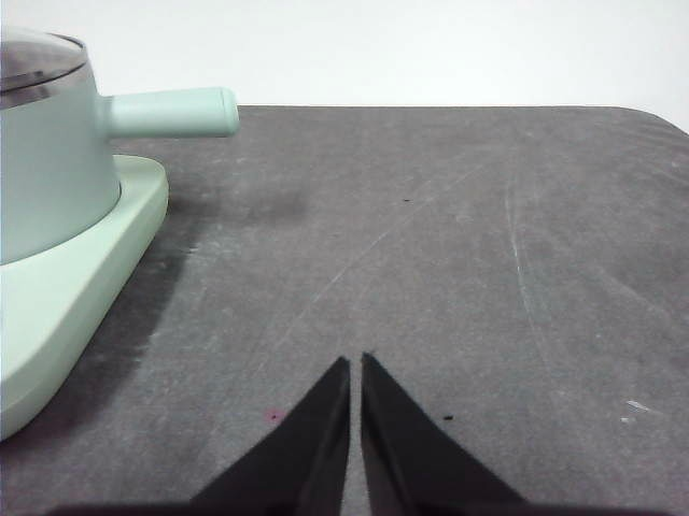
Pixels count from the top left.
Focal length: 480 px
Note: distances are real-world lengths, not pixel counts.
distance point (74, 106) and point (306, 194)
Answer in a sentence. The actual distance between point (74, 106) and point (306, 194) is close to 224 mm.
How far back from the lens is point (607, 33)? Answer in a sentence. The distance from the camera to point (607, 33) is 642 mm.
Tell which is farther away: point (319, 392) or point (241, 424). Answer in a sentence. Of point (319, 392) and point (241, 424), the one farther from the camera is point (241, 424).
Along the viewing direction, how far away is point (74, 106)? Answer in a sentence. The camera depth at point (74, 106) is 269 mm.
